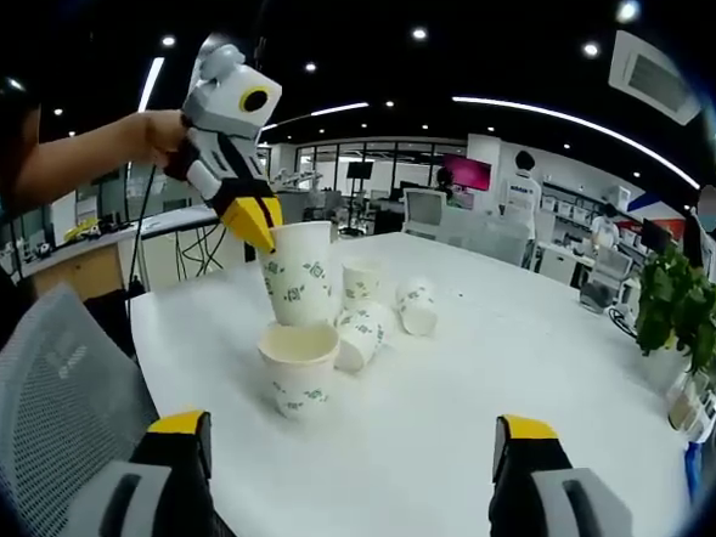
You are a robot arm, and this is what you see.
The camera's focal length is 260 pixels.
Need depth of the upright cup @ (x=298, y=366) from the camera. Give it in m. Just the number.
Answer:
0.189
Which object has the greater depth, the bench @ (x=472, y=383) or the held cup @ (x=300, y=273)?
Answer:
bench
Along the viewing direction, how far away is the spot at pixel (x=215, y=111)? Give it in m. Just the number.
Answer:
0.159
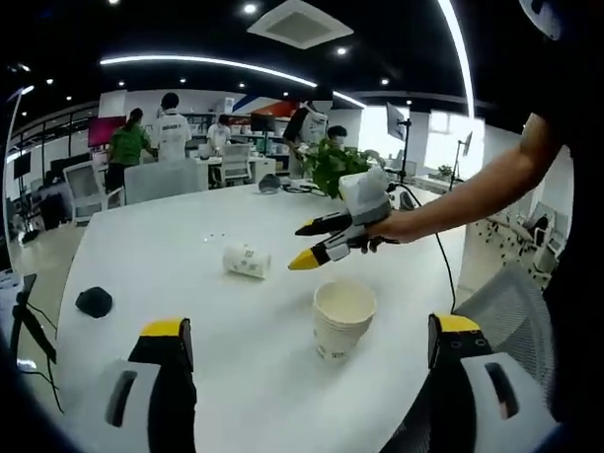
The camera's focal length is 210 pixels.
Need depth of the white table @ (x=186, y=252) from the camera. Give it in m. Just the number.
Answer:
0.480
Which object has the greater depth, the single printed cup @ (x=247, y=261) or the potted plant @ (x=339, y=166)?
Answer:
potted plant
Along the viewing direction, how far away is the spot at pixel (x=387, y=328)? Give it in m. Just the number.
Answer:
0.306
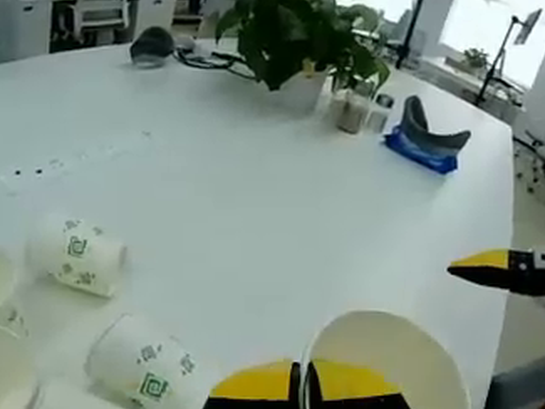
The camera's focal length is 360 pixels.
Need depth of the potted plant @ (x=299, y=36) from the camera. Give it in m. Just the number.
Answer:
0.619
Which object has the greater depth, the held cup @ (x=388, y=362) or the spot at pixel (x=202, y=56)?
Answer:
spot at pixel (x=202, y=56)
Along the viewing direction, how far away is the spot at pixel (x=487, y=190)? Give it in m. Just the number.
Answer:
0.720
